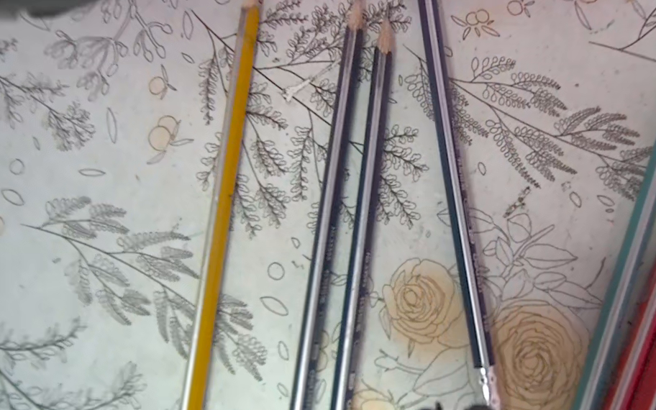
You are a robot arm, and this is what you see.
Are the camera and the spot at pixel 372,212 separated by more than 0.1 m? Format: JSON
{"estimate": true}
From this vantage point, how far off is the spot at pixel 476,408? [m] Format: JSON
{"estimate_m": 0.097}
Taking depth into account, what's the distance between the spot at pixel 477,115 and the spot at pixel 344,249? [m] Format: JSON
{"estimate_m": 0.067}
What is the Euclidean distance between the spot at pixel 278,372 and the spot at pixel 500,239? [m] Format: JSON
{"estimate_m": 0.090}
How much distance separates the camera from the spot at pixel 477,115? [m] Format: JSON
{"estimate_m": 0.170}
Between the spot at pixel 278,372 and the spot at pixel 570,137, which is at greater depth? Format: JSON
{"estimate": "spot at pixel 278,372"}
